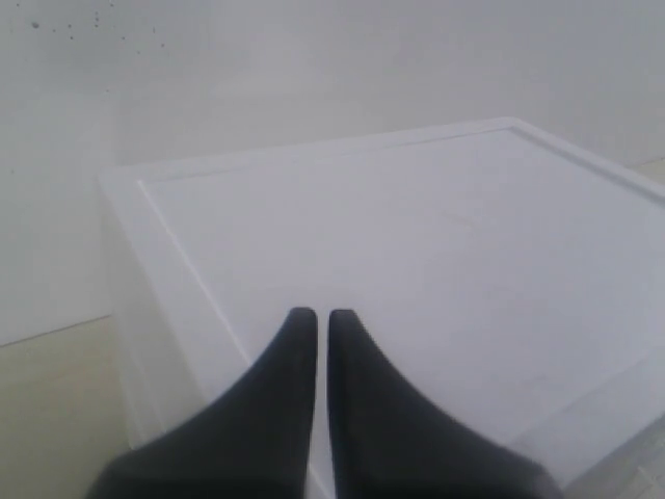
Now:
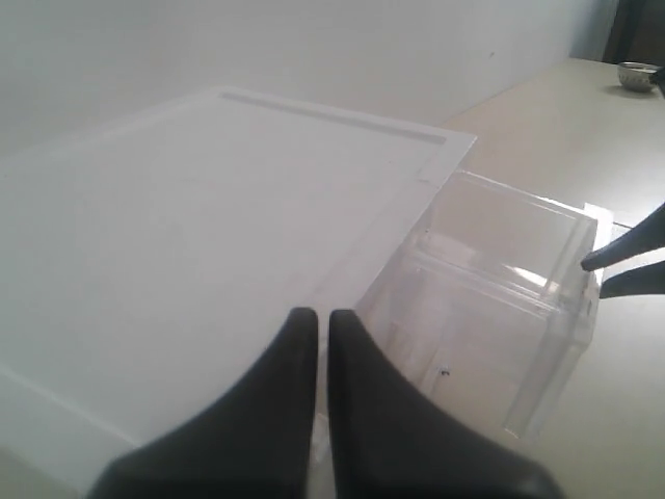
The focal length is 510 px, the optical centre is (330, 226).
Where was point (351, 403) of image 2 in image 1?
on the gripper
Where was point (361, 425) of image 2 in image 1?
on the gripper
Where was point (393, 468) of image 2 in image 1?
on the gripper
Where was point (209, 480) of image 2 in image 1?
on the gripper
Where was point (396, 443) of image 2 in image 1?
on the gripper
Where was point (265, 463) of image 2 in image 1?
on the gripper
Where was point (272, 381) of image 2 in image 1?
on the gripper
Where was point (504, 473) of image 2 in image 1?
on the gripper
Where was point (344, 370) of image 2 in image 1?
on the gripper
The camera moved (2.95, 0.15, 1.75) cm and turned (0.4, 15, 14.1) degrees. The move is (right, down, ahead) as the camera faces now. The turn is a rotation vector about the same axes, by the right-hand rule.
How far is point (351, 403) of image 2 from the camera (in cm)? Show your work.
In image 1: it moves with the camera, so can't triangulate
Depth ~ 7.6 cm
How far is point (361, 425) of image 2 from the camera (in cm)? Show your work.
In image 1: it moves with the camera, so can't triangulate
Depth ~ 6.8 cm
